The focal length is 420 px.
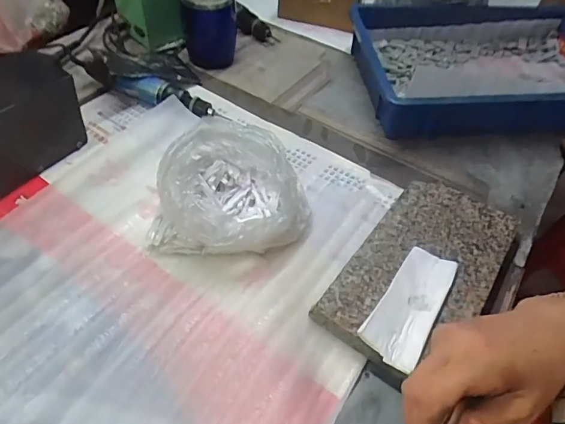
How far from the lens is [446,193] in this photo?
50.9cm

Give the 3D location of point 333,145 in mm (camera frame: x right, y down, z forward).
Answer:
(73, -96, 603)

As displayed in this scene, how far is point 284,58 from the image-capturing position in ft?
2.63

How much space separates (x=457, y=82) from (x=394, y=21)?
0.509ft

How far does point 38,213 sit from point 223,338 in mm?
282

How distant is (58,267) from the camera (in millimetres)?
454

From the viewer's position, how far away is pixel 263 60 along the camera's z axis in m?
0.77

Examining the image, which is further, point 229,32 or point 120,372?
point 229,32

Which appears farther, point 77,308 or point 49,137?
point 49,137

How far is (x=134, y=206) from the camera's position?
51.3cm

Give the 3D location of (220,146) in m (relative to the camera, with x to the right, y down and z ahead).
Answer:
(-0.071, -0.075, 0.483)

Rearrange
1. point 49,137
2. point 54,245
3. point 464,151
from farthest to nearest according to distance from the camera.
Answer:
point 464,151
point 49,137
point 54,245

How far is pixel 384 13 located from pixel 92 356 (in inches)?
27.70

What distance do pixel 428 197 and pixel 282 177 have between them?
0.595 ft

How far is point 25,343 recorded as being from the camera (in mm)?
384

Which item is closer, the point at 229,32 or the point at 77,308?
the point at 77,308

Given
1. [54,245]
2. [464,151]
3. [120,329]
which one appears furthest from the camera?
[464,151]

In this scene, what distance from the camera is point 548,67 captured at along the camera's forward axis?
2.399 ft

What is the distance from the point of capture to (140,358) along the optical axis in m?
0.38

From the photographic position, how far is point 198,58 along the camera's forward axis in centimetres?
75.3

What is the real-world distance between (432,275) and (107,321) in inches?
12.87

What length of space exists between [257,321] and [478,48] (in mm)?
632

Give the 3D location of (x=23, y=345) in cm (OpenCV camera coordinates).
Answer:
(-23.6, 12.2, 38.4)
